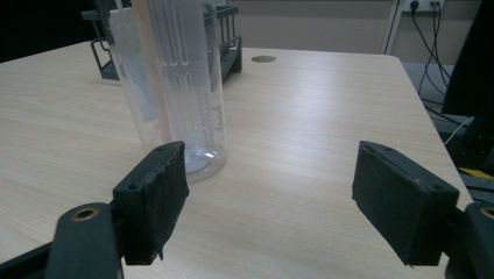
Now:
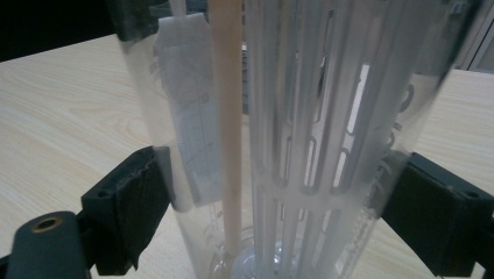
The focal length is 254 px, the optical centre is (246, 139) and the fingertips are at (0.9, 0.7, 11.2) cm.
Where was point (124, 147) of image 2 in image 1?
[90, 116]
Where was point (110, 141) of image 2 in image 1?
[78, 114]
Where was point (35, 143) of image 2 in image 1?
[16, 122]
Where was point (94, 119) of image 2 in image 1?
[62, 104]
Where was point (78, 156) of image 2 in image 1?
[55, 125]
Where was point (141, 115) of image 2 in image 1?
[101, 98]
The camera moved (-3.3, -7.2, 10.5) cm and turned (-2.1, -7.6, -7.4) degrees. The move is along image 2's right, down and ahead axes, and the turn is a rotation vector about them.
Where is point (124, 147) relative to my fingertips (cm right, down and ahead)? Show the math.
In image 1: (90, 116)
Lens distortion: small
With the camera's turn undone = (90, 116) rotated by (2.1, 7.6, 7.4) degrees = (137, 92)
Disparity in y = 92 − 147 = -55 px
Pixels from centre = 92 − 139 = -47 px
Depth = (focal length × move down − pixels from centre × move ahead) ÷ disparity = (254 × (-7.2) − (-47) × 10.5) ÷ (-55) = (-1828.8 − (-493.5)) ÷ (-55) = -1335.3 ÷ (-55) = 24.3 cm
Right of the camera = (x − centre x) × depth ÷ focal length = (124 − 246) × 24.3 ÷ 254 = -11.7 cm
Down from the camera = (y − centre y) × depth ÷ focal length = (147 − 139) × 24.3 ÷ 254 = 0.8 cm
Offset = (right, down, depth) − fingertips = (-11.7, 0.8, 24.3) − (0.9, 0.7, 11.2) = (-12.6, 0.1, 13.1) cm
Between the fingers? no
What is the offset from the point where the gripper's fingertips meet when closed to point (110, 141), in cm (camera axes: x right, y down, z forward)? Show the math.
In image 1: (78, 114)
Lens distortion: small
With the camera's turn undone = (78, 114) rotated by (2.1, 7.6, 7.4) degrees = (127, 89)
Disparity in y = 89 − 141 = -52 px
Pixels from centre = 89 − 139 = -50 px
Depth = (focal length × move down − pixels from centre × move ahead) ÷ disparity = (254 × (-7.2) − (-50) × 10.5) ÷ (-52) = (-1828.8 − (-525)) ÷ (-52) = -1303.8 ÷ (-52) = 25.1 cm
Right of the camera = (x − centre x) × depth ÷ focal length = (110 − 246) × 25.1 ÷ 254 = -13.4 cm
Down from the camera = (y − centre y) × depth ÷ focal length = (141 − 139) × 25.1 ÷ 254 = 0.2 cm
Offset = (right, down, depth) − fingertips = (-13.4, 0.2, 25.1) − (0.9, 0.7, 11.2) = (-14.3, -0.5, 13.9) cm
Between the fingers? no
